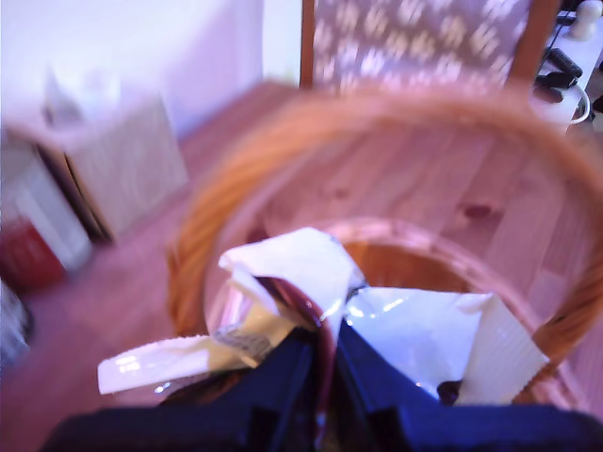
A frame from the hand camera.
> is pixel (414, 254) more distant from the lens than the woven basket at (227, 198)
yes
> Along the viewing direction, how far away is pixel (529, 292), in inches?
approximately 14.7 in
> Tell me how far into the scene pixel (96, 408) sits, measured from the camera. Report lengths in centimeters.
approximately 32.4 cm
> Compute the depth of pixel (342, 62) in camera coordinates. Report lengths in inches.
approximately 25.0 in
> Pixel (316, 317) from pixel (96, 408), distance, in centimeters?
approximately 29.2 cm
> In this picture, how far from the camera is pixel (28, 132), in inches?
approximately 15.2 in
